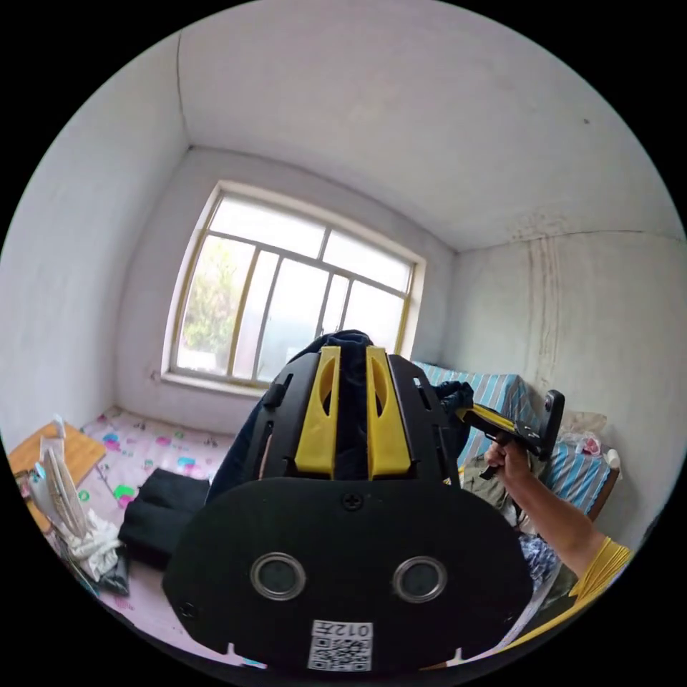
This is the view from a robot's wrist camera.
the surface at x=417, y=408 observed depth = 0.081 metres
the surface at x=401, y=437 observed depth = 0.071 metres
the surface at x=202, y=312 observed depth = 1.658 metres
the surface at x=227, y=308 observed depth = 1.762 metres
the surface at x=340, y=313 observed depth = 2.298 metres
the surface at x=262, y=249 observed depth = 1.842 metres
